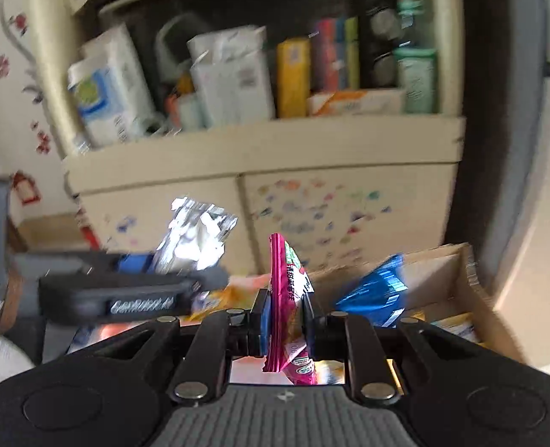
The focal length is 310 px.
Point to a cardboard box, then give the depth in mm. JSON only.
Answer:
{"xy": [470, 279], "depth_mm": 282}

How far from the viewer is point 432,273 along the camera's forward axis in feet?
1.00

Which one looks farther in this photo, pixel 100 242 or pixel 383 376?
pixel 100 242

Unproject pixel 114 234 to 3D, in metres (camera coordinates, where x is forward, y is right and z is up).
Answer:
(0.451, -0.251, -0.018)

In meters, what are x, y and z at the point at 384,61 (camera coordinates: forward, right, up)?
(0.349, 0.139, 0.207)

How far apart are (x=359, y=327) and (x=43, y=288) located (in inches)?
5.56

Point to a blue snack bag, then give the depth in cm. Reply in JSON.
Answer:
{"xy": [373, 296], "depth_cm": 25.9}

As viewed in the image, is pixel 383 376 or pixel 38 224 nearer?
pixel 383 376

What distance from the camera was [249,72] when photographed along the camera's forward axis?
30.0 cm

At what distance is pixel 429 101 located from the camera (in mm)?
330

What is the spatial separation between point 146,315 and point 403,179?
317 mm

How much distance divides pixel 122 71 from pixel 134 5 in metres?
0.11

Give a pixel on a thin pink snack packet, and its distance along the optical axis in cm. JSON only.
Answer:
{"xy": [288, 308], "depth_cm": 12.9}

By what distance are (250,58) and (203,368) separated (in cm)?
30.1

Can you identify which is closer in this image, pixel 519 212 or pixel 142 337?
pixel 142 337

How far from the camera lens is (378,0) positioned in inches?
12.04

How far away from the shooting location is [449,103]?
1.011 ft

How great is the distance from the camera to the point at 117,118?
0.37 meters

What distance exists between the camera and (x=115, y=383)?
0.06m

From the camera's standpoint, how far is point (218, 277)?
209mm
